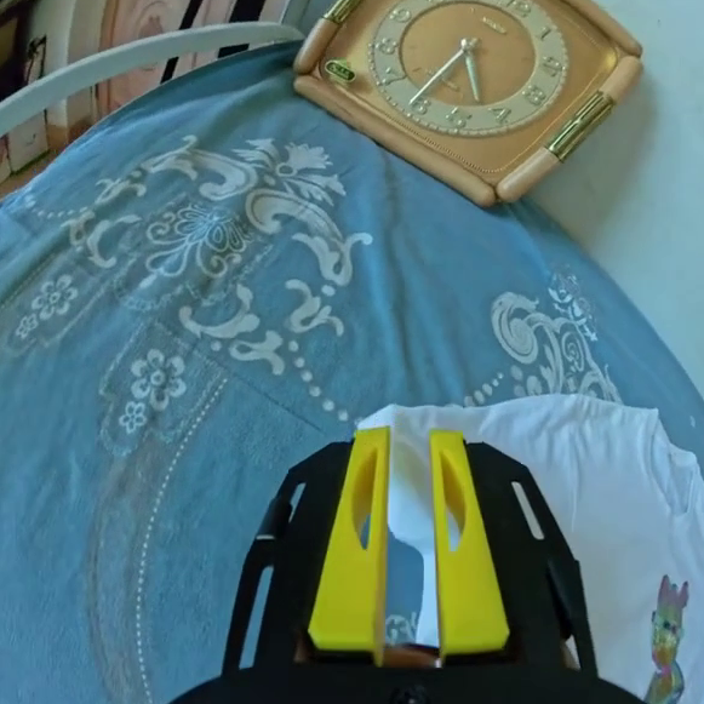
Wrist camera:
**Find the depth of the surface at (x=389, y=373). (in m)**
About 0.225 m.

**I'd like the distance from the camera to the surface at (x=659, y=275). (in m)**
About 0.411 m.

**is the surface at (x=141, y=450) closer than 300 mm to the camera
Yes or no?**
Yes.

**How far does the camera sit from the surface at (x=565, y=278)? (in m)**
About 0.385 m.

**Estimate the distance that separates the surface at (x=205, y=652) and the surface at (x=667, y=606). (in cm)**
About 44.9 cm.

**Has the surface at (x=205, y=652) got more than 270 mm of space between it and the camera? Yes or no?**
No.

